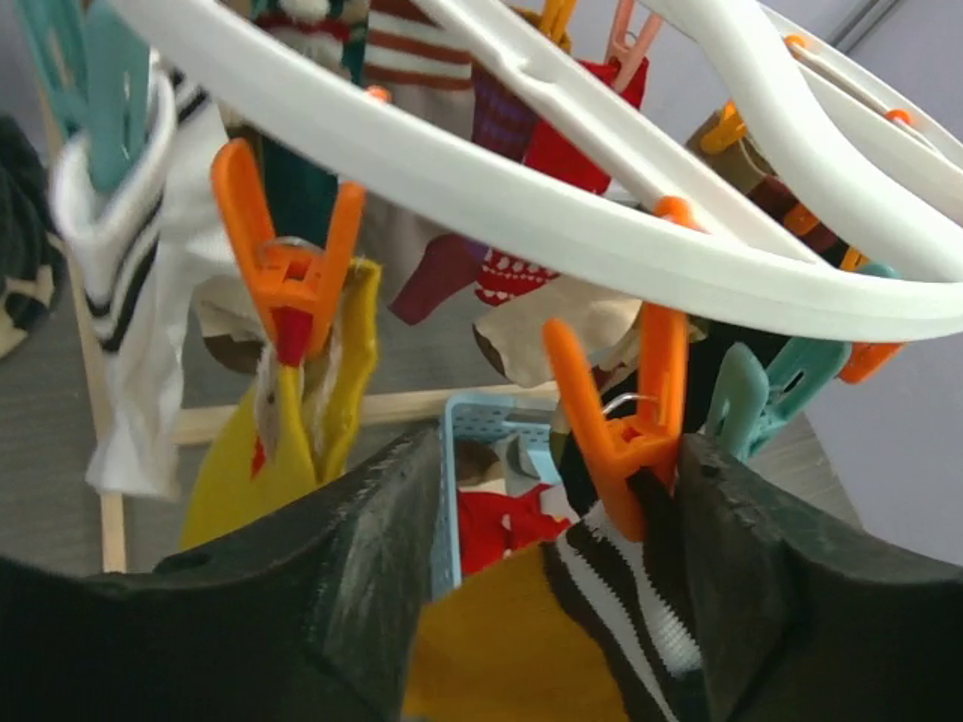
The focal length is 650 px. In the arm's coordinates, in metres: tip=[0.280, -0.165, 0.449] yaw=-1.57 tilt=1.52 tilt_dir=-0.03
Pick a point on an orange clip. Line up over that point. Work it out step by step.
Orange clip: at (631, 442)
Where the gripper would land: (273, 712)
Offset right in the image ≈ 0.007 m
Offset up in the image ≈ -0.008 m (measured in the arm's xy plane; from this camera angle, the point appears above the landing spot)
Image right, in the arm's axes = (cos(yaw), sin(yaw)) = (cos(-1.57), sin(-1.57)) = (0.001, -1.000)
Image up, in the arm's axes = (-sin(yaw), cos(yaw)) = (1.000, 0.001)
Move = offset right · image right + offset up · image up = 0.007 · (0.001, -1.000) + (-0.008) · (1.000, 0.001) = (-0.008, -0.007) m
Target = tip + move = (0.280, -0.165) + (-0.008, -0.007) = (0.272, -0.172) m
Length of the move = √((-0.008)² + (-0.007)²) = 0.011 m
Lined up before moving (within 0.02 m)? 0.011 < 0.02, so yes
